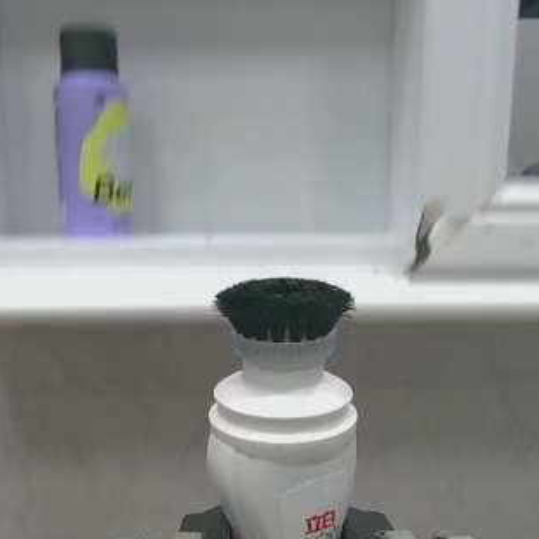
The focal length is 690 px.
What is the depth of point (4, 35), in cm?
45.3
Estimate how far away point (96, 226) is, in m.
0.436
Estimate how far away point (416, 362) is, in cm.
50.7
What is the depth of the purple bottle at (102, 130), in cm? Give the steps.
Actual size: about 4.5 cm
Endpoints: (57, 132), (128, 130)
Size in pixels = sqrt((128 - 57)^2 + (132 - 130)^2) = 71 px
Depth = focal length * actual size / size in pixels = 690 * 4.5 / 71 = 43.7 cm
